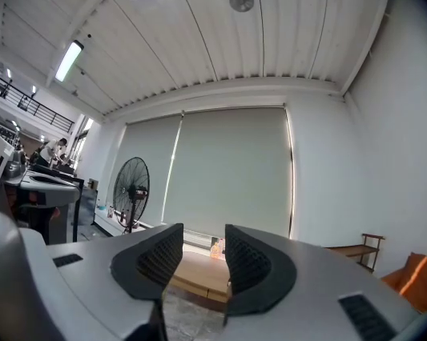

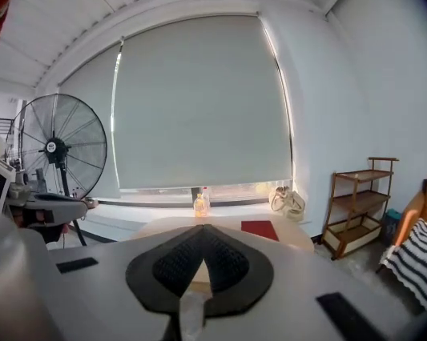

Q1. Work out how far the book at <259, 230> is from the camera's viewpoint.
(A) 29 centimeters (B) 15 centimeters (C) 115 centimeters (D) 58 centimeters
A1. (D)

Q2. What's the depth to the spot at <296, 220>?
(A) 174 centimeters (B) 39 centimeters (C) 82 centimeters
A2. (C)

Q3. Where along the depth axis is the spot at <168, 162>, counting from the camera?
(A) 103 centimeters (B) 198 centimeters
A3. (A)

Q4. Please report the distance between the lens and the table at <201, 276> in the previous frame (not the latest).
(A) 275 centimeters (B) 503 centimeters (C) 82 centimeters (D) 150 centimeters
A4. (C)

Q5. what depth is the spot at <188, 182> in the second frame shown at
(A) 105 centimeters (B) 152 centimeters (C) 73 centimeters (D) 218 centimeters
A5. (A)

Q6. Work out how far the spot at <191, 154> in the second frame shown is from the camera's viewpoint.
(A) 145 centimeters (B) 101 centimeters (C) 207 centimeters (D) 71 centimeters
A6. (B)

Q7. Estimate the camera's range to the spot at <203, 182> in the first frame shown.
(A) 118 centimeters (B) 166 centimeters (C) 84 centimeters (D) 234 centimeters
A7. (B)

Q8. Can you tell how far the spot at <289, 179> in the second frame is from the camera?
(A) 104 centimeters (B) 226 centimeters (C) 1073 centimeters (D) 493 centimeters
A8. (A)

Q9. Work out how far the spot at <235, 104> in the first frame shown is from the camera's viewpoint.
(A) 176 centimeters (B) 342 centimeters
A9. (A)

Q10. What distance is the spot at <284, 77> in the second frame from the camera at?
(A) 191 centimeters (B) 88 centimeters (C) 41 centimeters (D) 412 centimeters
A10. (B)

